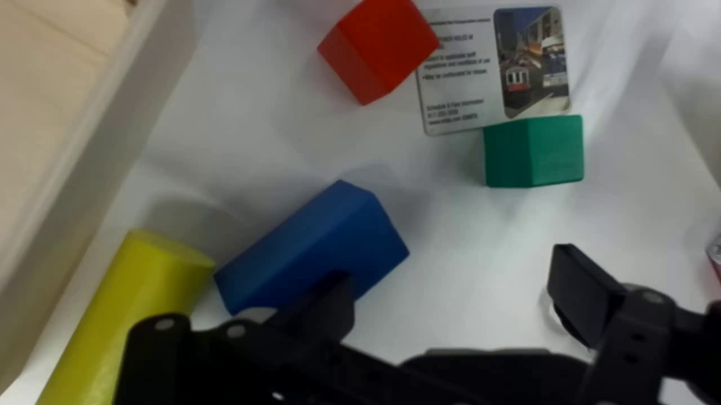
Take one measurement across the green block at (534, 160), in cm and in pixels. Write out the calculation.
True size ≈ 2.8 cm
Endpoints: (532, 118), (536, 186)
Size in the image = √((536 − 532)² + (186 − 118)²) = 68 px
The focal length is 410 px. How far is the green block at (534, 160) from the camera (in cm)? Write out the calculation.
Distance = focal length × true size / size in the image = 410 × 2.8 / 68 = 16.9 cm
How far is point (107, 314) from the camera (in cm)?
12.1
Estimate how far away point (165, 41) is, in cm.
11.1
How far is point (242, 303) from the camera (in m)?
0.133
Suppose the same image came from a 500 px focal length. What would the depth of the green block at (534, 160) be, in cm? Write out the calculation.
Distance = focal length × true size / size in the image = 500 × 2.8 / 68 = 20.6 cm
